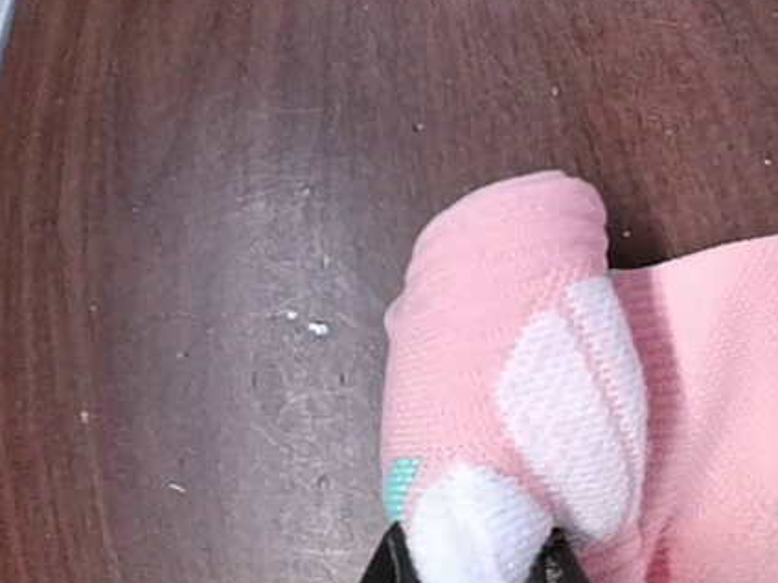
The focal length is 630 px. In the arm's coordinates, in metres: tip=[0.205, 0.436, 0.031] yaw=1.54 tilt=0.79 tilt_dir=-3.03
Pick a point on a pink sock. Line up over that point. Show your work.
Pink sock: at (777, 434)
Where the gripper would land: (475, 554)
Offset right in the picture ~ 0.054 m
Offset up in the picture ~ 0.016 m
Picture right, in the arm's axes = (cos(yaw), sin(yaw)) = (cos(1.54), sin(1.54)) = (0.031, 1.000)
Picture up, in the arm's axes = (-sin(yaw), cos(yaw)) = (-1.000, 0.031)
Move = offset right * picture right + offset up * picture up = 0.054 * (0.031, 1.000) + 0.016 * (-1.000, 0.031) = (-0.014, 0.054) m
Target = tip + move = (0.205, 0.436) + (-0.014, 0.054) = (0.191, 0.490) m
Distance to move = sqrt((-0.014)**2 + 0.054**2) = 0.056 m
Lined up to begin with (within 0.02 m)? 0.056 >= 0.02, so no
